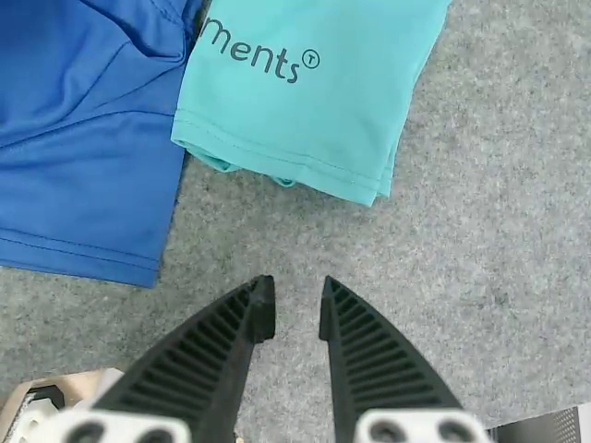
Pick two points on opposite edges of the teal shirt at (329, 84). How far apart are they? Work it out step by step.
Physical size ~ 13.5 cm
Edges: (192, 53), (410, 103)
Apparent size = sqrt((410 - 192)**2 + (103 - 53)**2) = 224 px
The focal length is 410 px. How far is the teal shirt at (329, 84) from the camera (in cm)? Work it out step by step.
Distance = focal length * physical size / apparent size = 410 * 13.5 / 224 = 24.7 cm
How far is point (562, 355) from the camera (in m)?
0.34
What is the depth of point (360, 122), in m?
0.26
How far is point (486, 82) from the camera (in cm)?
31.3
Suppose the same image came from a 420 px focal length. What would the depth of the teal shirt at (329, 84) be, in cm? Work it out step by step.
Distance = focal length * physical size / apparent size = 420 * 13.5 / 224 = 25.3 cm
